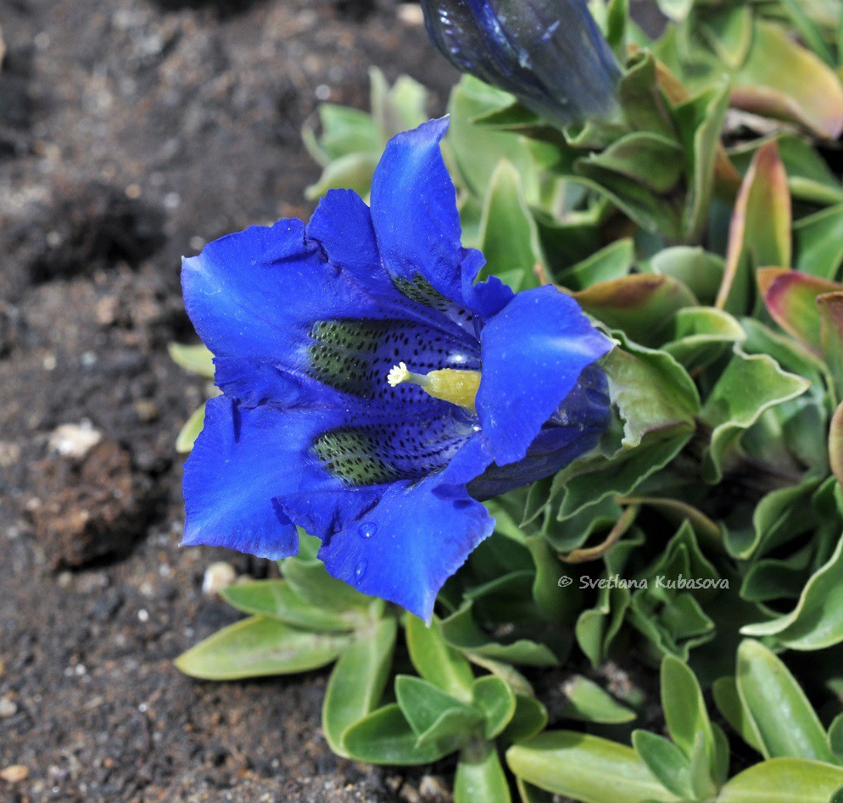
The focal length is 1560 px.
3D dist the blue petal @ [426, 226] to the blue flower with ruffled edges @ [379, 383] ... 2 centimeters
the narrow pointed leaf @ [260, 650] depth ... 17 centimeters
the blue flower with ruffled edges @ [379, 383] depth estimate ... 15 centimeters
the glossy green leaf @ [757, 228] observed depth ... 17 centimeters
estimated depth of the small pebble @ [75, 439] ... 19 centimeters
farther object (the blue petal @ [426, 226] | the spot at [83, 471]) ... The spot at [83, 471]
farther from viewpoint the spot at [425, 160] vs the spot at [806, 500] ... The spot at [806, 500]
